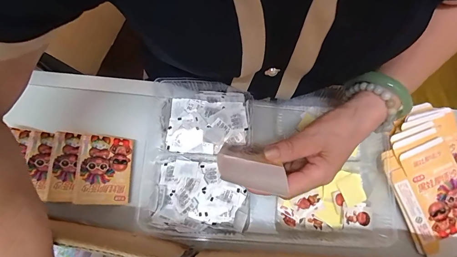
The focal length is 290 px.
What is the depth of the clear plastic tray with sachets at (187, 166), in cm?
39.3
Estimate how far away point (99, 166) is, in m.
0.384
